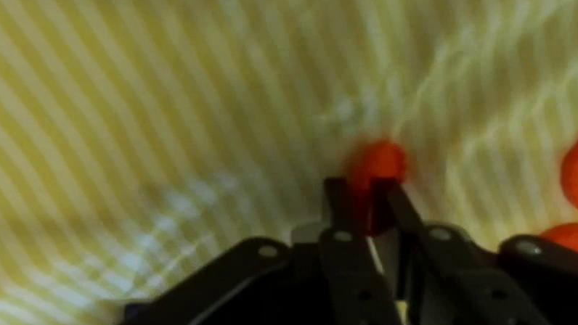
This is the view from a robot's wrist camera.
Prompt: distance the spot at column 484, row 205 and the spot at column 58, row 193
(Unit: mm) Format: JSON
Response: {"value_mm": 137}

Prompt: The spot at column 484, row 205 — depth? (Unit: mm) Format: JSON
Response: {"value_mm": 185}

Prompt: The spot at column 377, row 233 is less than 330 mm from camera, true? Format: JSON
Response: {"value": true}

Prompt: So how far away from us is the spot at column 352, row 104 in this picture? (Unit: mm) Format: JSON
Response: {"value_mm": 153}

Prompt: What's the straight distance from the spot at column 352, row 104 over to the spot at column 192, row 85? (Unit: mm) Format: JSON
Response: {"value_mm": 46}

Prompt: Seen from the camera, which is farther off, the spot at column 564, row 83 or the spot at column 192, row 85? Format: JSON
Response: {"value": "spot at column 564, row 83"}

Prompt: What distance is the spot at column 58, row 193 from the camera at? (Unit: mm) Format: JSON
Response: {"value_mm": 150}

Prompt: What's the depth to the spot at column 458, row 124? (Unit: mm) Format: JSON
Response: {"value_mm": 168}

